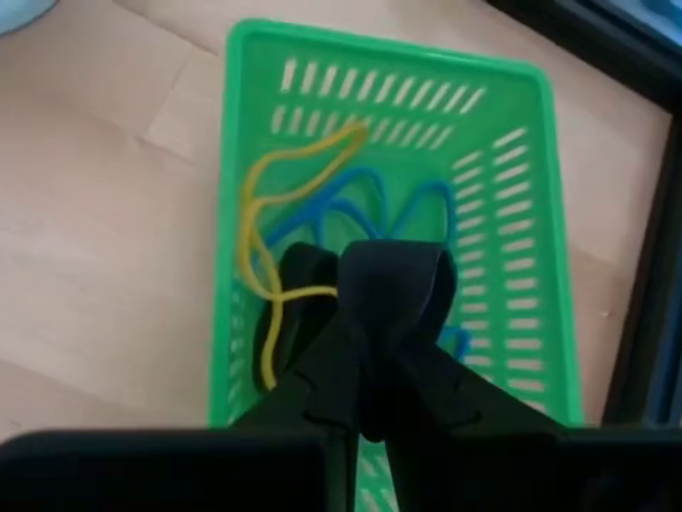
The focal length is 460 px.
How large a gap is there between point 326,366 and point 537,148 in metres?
0.129

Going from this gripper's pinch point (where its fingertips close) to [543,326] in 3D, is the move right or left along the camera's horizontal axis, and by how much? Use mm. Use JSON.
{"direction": "right", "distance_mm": 62}

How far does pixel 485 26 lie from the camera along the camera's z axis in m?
0.236

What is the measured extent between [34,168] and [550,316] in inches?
7.56

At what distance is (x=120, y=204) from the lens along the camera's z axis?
0.571 feet

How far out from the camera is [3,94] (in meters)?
0.169

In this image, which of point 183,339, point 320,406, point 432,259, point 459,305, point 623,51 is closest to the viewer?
point 320,406

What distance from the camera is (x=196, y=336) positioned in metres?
0.174

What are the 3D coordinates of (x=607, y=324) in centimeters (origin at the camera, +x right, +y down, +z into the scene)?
(12.8, 3.3, 22.6)

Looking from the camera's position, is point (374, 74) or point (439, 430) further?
point (374, 74)

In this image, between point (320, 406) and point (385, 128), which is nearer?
point (320, 406)

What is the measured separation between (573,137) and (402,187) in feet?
0.337

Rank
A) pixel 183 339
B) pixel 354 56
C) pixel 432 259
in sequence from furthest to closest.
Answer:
pixel 183 339 > pixel 354 56 > pixel 432 259

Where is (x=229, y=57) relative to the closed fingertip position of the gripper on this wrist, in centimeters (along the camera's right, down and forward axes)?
(-4.0, -7.6, 2.5)

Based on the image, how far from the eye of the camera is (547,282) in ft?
0.521

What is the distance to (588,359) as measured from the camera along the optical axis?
220mm

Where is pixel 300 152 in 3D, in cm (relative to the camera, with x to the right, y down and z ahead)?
(-1.7, -4.3, 19.1)

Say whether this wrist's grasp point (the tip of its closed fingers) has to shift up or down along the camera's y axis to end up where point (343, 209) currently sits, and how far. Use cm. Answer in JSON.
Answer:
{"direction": "up", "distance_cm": 3.7}

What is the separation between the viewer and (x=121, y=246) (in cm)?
17.2

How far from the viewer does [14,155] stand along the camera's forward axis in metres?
0.167

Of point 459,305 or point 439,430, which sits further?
point 459,305

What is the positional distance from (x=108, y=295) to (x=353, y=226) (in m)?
0.098

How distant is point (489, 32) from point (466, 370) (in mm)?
214

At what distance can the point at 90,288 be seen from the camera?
0.166m

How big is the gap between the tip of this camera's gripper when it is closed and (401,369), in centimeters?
2.9

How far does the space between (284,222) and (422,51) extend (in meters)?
0.080

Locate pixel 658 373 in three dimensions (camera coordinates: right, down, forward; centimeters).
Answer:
(14.0, 5.2, 20.7)
